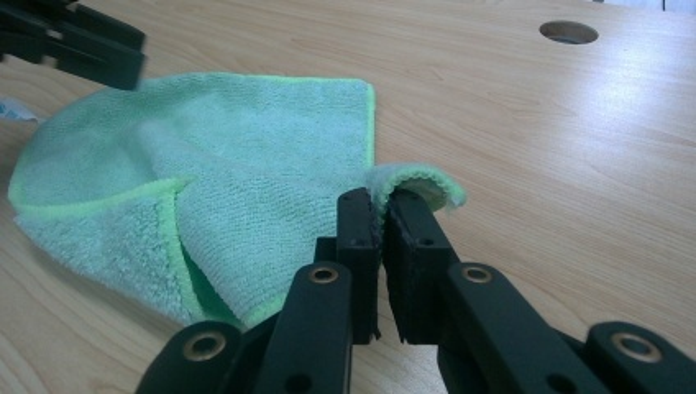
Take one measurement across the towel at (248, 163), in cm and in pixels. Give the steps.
True size ≈ 21.3 cm
Edges: (71, 268), (374, 90)
Size in pixels = √((374 - 71)² + (268 - 90)²) = 351 px
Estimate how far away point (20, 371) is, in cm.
15.2
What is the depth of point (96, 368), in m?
0.151
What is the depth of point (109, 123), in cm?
25.5
